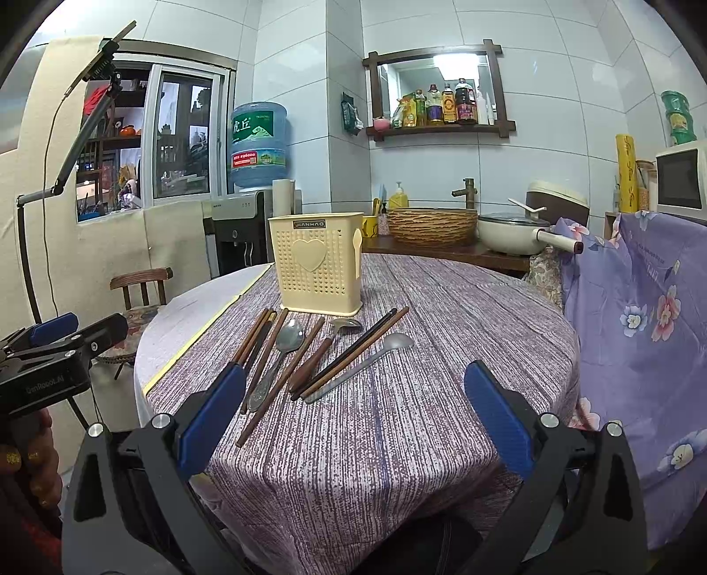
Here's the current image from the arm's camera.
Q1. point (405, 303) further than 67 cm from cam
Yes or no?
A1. no

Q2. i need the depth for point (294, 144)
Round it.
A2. 113 cm

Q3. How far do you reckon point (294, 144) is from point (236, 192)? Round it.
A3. 38 cm

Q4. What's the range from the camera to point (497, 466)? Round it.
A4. 16 cm

